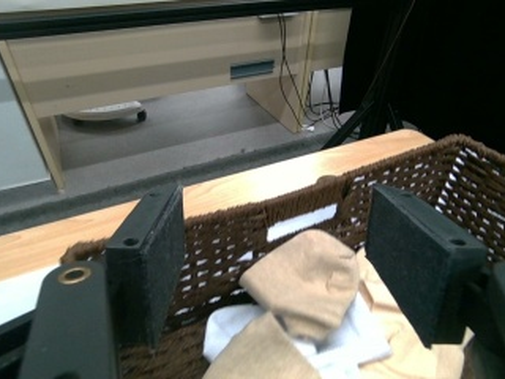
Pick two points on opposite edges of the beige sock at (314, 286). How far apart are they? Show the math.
Actual span: about 7.6 cm
Opposite edges: (276, 248), (343, 315)
Apparent span = sqrt((343 - 276)^2 + (315 - 248)^2) = 95 px
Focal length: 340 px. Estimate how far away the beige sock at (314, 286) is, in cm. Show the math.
Distance = focal length * actual span / apparent span = 340 * 7.6 / 95 = 27.2 cm
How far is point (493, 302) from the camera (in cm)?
6.0
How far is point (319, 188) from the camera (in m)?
0.295
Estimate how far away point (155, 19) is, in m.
0.927
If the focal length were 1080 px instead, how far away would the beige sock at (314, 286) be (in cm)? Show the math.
Distance = focal length * actual span / apparent span = 1080 * 7.6 / 95 = 86.4 cm
